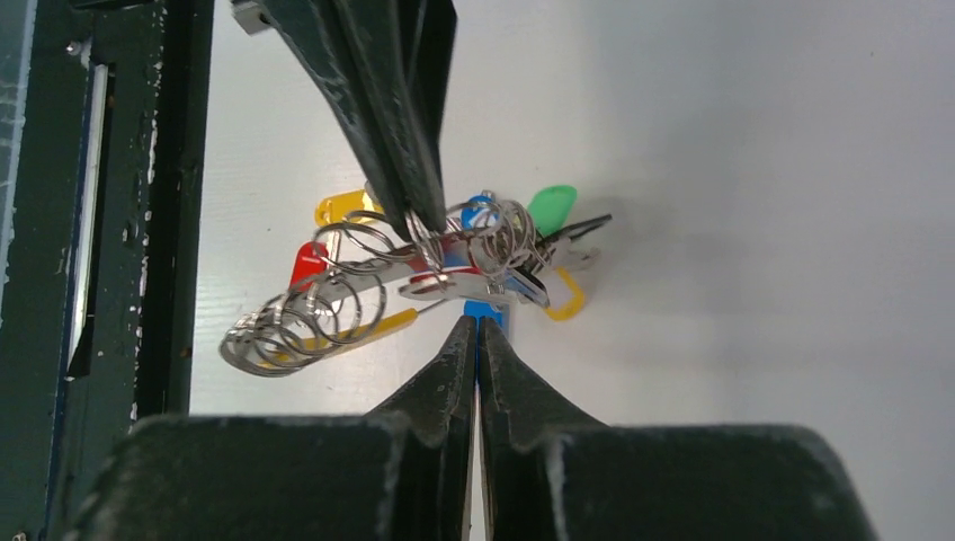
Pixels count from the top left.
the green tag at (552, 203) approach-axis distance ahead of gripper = 4.9 inches
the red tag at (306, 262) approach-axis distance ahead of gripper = 4.6 inches
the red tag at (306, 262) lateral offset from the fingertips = left 4.3 inches
